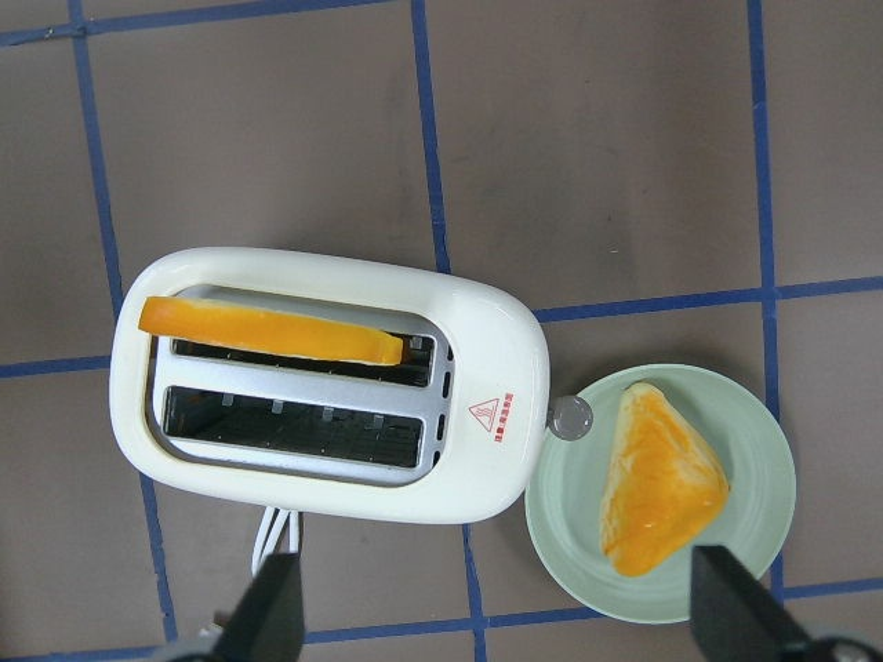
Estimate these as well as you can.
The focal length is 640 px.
Measured at the fingertips, my distance to the bread slice near (667, 490) is 32 centimeters.
Relative to the gripper, the toaster near (431, 440) is on the left.
The separation between the fingertips and the green plate near (562, 499) measures 35 centimeters.
The forward distance from the fingertips along the gripper's axis to the toaster near (431, 440) is 16 centimeters.
